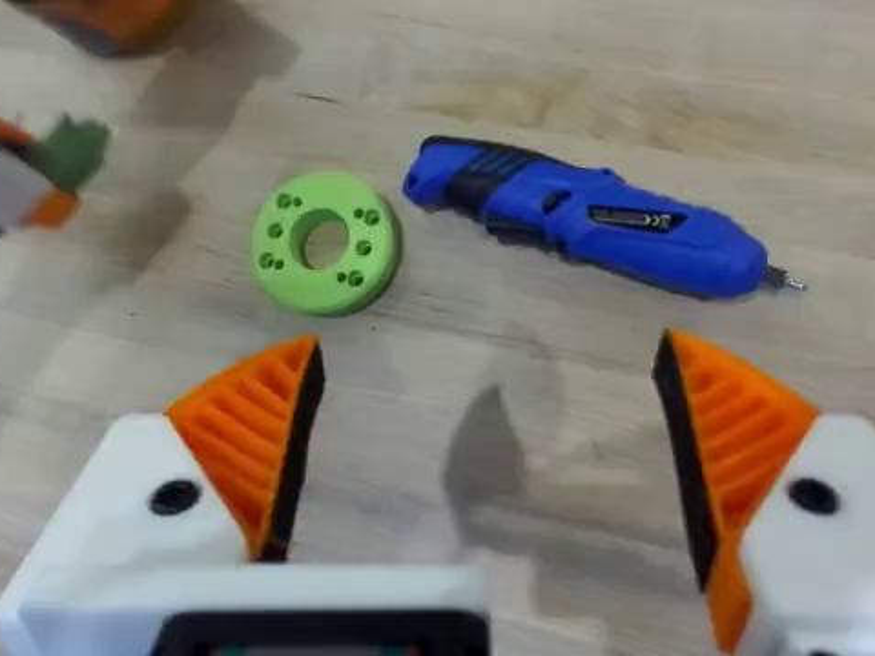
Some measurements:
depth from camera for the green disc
405mm
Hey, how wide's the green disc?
90mm
